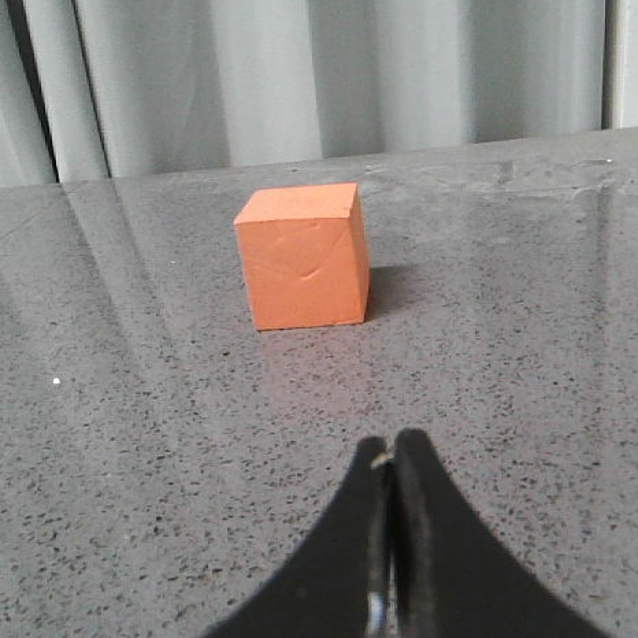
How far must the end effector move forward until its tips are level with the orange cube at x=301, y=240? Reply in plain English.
23.2 centimeters or so.
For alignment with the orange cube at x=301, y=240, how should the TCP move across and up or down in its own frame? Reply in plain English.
The gripper should go 4.9 centimeters left and 2.0 centimeters down.
